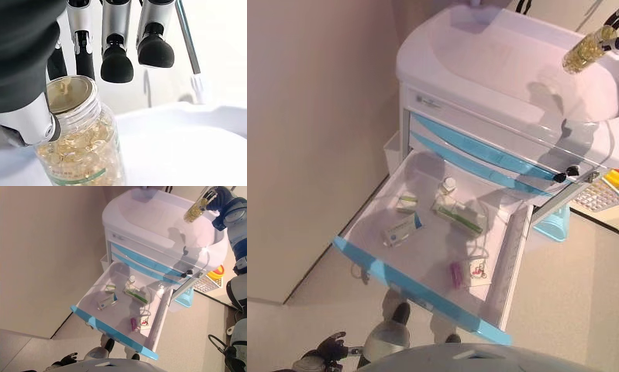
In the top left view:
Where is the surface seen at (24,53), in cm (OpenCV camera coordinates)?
(-2.2, -0.9, 4.1)

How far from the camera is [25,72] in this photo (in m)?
0.042

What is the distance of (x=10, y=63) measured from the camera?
40 mm

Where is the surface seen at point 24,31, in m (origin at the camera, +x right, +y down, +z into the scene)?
(-0.020, -0.012, 0.038)

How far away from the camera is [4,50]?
0.123 ft

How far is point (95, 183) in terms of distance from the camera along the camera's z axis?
0.113 m

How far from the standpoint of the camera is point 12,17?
0.115 feet

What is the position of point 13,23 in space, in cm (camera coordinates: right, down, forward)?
(-2.1, -1.3, 3.5)

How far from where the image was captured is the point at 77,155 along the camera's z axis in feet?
0.336

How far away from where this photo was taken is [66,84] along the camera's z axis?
113mm

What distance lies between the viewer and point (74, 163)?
0.104 m

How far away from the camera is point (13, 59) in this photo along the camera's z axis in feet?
0.130
